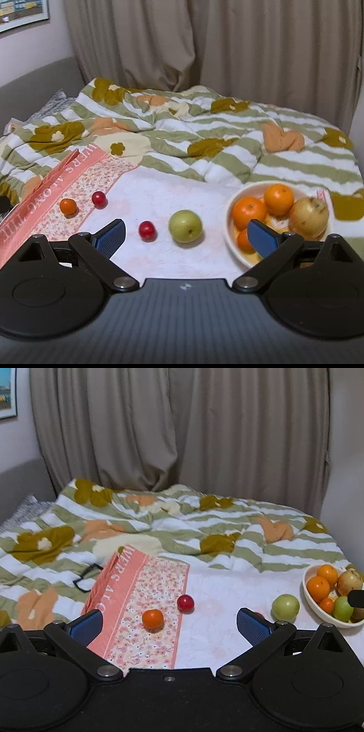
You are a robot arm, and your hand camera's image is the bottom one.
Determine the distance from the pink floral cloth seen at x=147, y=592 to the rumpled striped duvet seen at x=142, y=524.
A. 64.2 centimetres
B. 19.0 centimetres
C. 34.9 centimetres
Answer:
A
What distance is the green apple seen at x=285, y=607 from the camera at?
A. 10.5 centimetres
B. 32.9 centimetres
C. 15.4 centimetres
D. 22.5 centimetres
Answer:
B
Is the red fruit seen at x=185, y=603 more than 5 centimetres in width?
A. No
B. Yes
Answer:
A
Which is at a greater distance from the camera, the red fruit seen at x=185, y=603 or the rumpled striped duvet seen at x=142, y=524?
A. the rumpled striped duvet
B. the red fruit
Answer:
A
